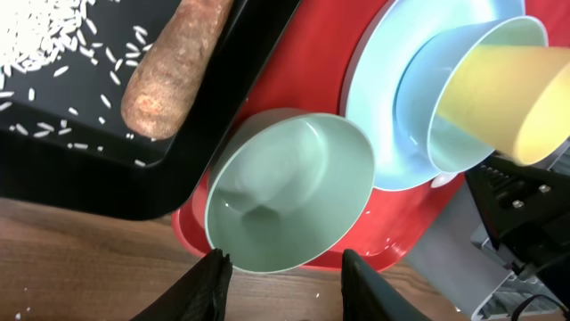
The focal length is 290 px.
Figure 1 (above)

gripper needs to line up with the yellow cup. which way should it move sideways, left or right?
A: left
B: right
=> B: right
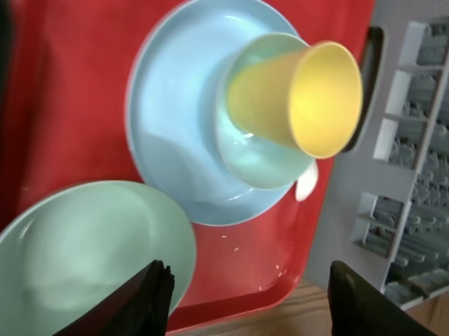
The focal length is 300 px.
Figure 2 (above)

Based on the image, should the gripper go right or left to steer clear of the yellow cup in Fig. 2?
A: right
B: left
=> B: left
